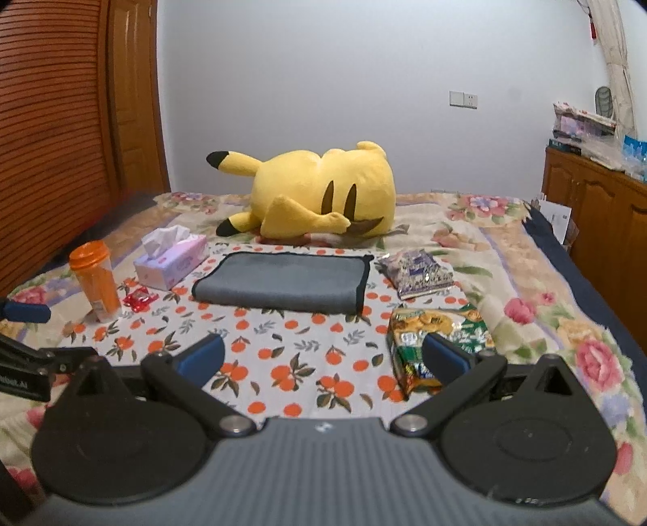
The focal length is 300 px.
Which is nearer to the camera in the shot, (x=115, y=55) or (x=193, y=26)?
(x=115, y=55)

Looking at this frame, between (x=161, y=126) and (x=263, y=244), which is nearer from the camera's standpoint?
(x=263, y=244)

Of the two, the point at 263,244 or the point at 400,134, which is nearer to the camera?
the point at 263,244

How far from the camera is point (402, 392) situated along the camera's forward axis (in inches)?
13.12

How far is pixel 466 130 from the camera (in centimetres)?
150.8

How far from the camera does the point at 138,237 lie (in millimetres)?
778

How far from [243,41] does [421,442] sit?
6.813 feet

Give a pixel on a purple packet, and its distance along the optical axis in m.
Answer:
(419, 271), 0.535 m

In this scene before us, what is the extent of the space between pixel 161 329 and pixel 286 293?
0.728ft

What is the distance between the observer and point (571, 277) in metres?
0.566

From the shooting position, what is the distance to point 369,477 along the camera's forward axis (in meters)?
0.041

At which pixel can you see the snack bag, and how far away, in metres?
(411, 337), 0.364 metres

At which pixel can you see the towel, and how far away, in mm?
[283, 283], 530 mm

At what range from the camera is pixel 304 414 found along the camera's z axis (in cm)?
30.9

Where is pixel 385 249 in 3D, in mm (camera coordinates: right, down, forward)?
(147, -39, 733)

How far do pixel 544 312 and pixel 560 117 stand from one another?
1610 mm

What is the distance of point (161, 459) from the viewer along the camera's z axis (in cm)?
4.0

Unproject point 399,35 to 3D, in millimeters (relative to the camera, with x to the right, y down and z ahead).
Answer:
(424, -1323, 1314)

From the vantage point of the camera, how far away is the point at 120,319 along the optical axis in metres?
0.454

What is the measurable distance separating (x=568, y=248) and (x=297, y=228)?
57.33 inches
